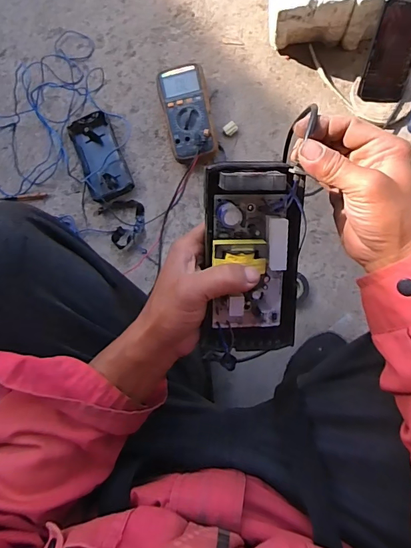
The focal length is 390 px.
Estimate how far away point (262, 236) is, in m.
0.322
